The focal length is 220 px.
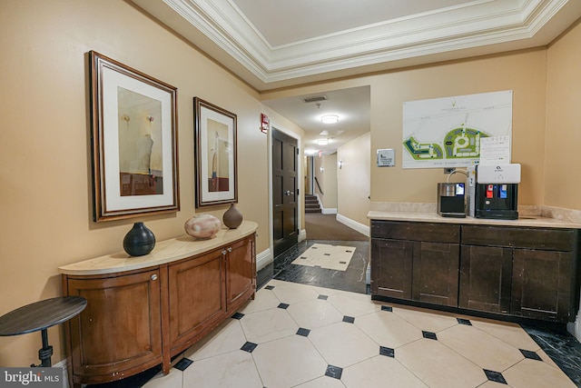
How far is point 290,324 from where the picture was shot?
83.1 inches

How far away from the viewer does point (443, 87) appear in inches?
104

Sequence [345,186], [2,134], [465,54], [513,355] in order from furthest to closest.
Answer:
[345,186] > [465,54] > [513,355] > [2,134]

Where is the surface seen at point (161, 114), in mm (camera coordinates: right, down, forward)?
(-1133, -699, 1945)

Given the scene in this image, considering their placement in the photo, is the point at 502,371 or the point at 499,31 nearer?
the point at 502,371

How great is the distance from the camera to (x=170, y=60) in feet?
6.82

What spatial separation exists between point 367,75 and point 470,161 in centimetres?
163

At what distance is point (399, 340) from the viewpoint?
1.90 metres

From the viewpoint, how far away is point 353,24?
8.36 feet

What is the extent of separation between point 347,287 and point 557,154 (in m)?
2.57

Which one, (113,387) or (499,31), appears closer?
(113,387)

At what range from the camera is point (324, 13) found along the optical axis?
2.35m

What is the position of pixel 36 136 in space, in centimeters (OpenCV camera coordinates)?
(-148, -33, 129)

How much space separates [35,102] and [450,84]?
12.1ft

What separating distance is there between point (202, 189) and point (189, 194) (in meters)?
0.17

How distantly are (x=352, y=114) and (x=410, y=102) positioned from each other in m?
1.45

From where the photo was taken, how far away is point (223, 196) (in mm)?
2742

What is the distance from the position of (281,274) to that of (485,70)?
3543 mm

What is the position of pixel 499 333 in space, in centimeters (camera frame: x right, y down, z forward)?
(186, 124, 197)

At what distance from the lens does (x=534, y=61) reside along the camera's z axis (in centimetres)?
237

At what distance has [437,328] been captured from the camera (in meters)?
2.05

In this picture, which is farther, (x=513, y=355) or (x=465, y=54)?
(x=465, y=54)

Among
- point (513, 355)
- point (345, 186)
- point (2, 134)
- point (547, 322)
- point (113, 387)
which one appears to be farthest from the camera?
point (345, 186)
